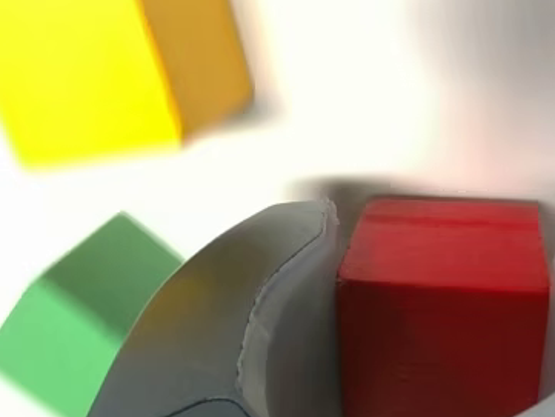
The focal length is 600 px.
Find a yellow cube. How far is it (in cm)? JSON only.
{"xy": [97, 30], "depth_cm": 10.7}
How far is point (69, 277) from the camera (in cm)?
14.6
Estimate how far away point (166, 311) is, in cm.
9.0
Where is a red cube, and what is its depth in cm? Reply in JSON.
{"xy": [442, 303], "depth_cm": 11.4}
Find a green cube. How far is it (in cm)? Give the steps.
Pixel: (62, 334)
Endpoints: (28, 394), (139, 226)
Apparent size = sqrt((139 - 28)^2 + (394 - 226)^2) = 201 px
True size ≈ 5.4 cm
Depth = focal length * true size / apparent size = 600 * 5.4 / 201 = 16.1 cm
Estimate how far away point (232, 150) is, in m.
0.157
